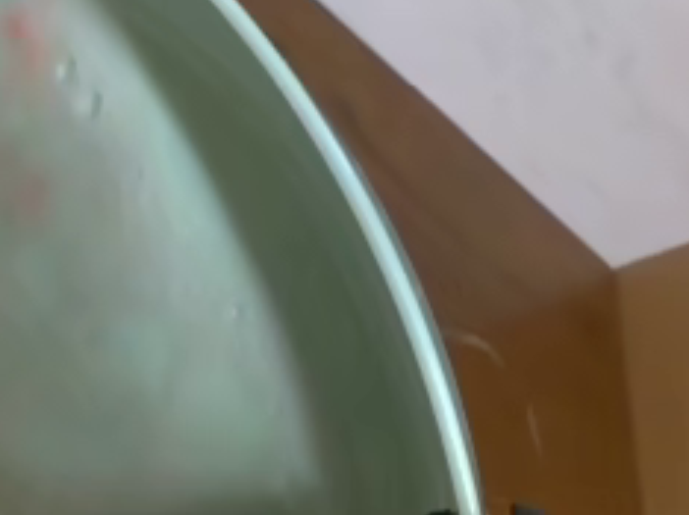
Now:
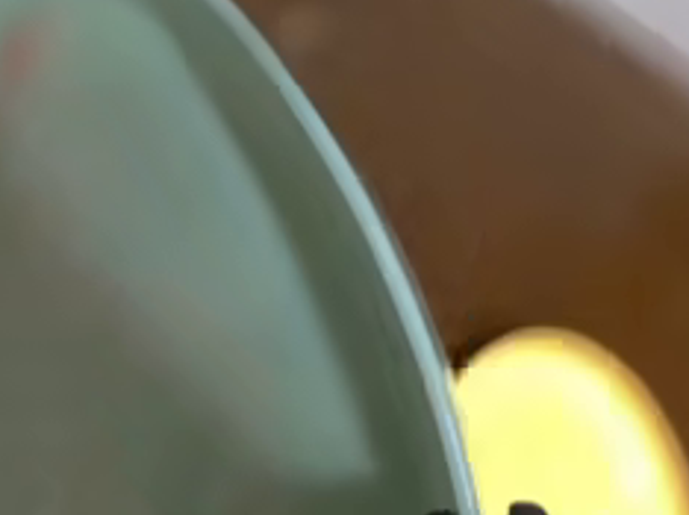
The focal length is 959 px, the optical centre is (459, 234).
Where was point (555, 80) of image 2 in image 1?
[432, 212]
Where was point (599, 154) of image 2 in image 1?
[465, 284]
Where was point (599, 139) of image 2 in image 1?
[466, 271]
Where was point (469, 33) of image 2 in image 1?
[361, 160]
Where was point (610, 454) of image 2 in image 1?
out of view
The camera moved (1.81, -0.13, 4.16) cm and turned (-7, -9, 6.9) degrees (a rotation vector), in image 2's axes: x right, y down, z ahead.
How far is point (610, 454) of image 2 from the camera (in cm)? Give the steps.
In image 1: out of view, so can't triangulate
Depth by eye ~ 50.8 cm
